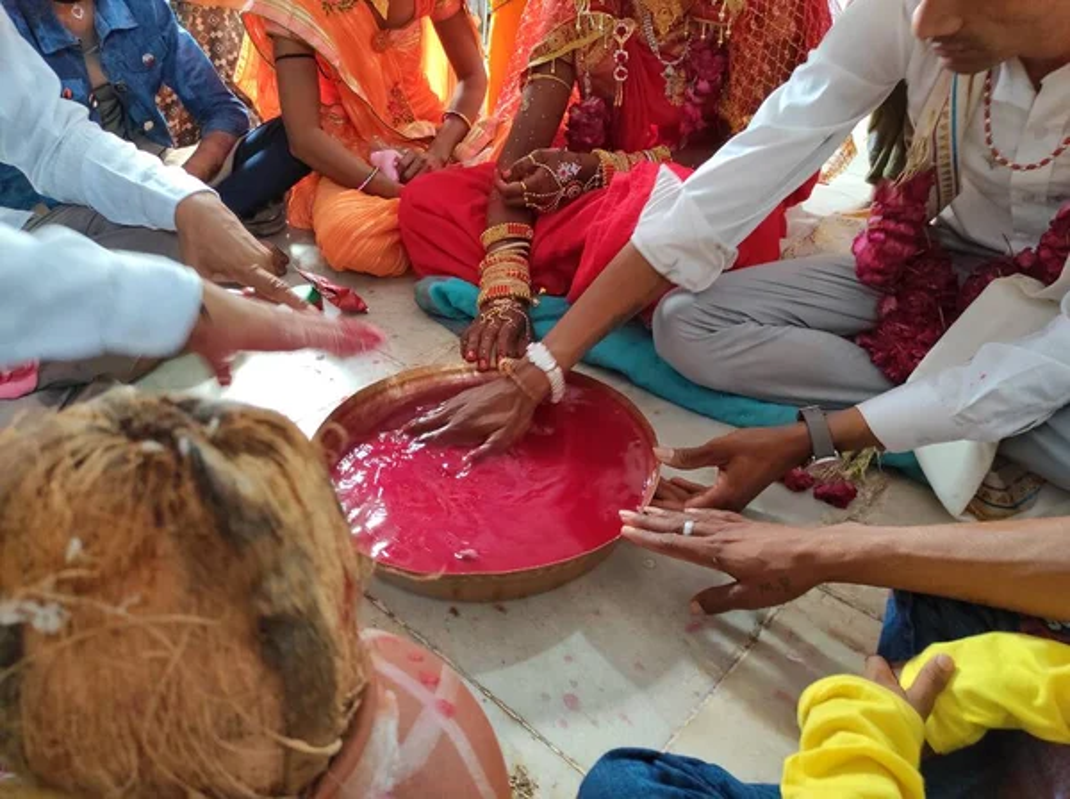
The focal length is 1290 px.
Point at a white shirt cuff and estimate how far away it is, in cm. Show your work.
Position in the image: (680, 238)
Endpoints: (655, 182), (707, 288)
Size in the image = sqrt((707 - 655)**2 + (288 - 182)**2) = 118 px
Physical size ~ 15.0 cm
Distance from the camera = focal length * physical size / size in the image = 1290 * 15.0 / 118 = 164.0 cm
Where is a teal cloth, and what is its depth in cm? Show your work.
Position in the image: (630, 364)
Endpoints: (419, 282), (922, 475)
Size in the image = sqrt((922 - 419)**2 + (475 - 282)**2) = 539 px
Physical size ~ 80.2 cm
Distance from the camera = focal length * physical size / size in the image = 1290 * 80.2 / 539 = 191.9 cm
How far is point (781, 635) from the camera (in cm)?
151.5
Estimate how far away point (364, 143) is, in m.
2.375
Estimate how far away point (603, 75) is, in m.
2.151
